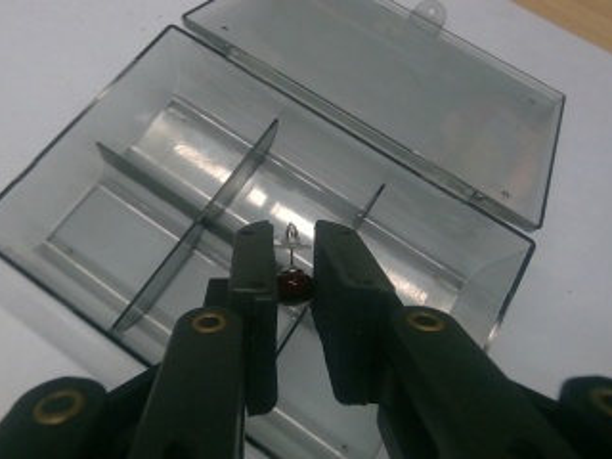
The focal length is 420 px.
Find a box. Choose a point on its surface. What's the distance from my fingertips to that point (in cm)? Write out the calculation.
Where the fingertips would meet: at (280, 253), depth ≈ 11.2 cm
Box: at (410, 155), depth ≈ 17.3 cm
Forward = object depth − fingertip depth = 17.3 − 11.2 = 6.1 cm
Right of the fingertips ≈ 5.9 cm
Down from the fingertips ≈ -3.7 cm
Straight-line distance = √(forward² + right² + down²) = √(6.1² + 5.9² + (-3.7)²) = 9.3 cm
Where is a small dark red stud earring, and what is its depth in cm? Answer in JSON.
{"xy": [295, 282], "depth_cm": 9.7}
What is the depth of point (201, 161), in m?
0.21
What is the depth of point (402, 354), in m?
0.06
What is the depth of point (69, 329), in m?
0.18
